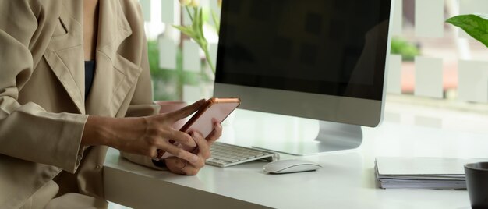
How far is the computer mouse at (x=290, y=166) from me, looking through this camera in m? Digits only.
1.98

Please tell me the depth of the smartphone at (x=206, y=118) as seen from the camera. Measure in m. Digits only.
1.97

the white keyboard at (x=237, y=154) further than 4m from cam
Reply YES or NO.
NO.

